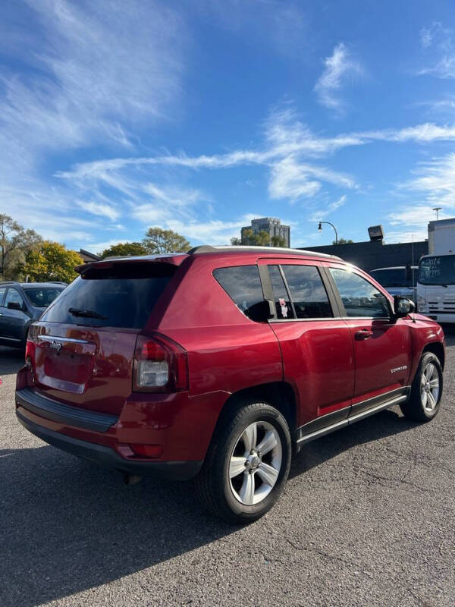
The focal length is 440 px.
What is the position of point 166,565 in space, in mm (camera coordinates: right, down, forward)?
(-339, 1457, 2453)

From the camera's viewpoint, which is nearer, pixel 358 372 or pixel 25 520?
pixel 25 520

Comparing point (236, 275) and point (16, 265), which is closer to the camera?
point (236, 275)

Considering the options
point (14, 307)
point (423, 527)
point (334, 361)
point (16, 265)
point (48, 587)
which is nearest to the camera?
point (48, 587)

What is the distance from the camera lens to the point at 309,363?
3.25m

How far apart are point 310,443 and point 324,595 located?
213cm

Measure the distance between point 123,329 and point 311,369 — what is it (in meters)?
1.43

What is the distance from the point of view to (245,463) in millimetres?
2867

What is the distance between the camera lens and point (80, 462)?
12.6 ft

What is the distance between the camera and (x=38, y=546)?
2617 millimetres

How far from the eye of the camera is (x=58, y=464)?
3.78 m

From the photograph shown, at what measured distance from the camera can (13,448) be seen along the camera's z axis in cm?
414

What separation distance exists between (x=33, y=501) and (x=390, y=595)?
240 centimetres

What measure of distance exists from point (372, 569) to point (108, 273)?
8.03 feet

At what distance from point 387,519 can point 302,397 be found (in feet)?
3.13

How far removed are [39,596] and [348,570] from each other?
1.61m

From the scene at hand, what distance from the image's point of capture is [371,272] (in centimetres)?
1662

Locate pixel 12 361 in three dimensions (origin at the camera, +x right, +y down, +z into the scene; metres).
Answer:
(-4.45, 1.20, 9.13)

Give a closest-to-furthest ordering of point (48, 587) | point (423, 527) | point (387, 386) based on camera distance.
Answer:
point (48, 587)
point (423, 527)
point (387, 386)

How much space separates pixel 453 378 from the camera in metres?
7.00

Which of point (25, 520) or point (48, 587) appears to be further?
point (25, 520)

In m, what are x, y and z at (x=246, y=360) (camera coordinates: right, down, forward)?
(0.12, 0.36, 2.78)

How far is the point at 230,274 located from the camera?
119 inches
